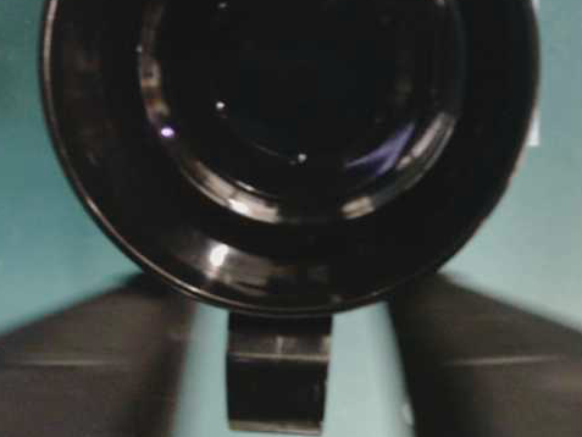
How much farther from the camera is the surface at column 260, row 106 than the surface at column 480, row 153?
3.8 cm

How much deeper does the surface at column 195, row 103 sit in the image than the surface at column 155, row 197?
2.2 cm

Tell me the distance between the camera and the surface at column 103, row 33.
13.2 cm

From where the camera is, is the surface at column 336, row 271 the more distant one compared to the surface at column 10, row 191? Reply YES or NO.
NO

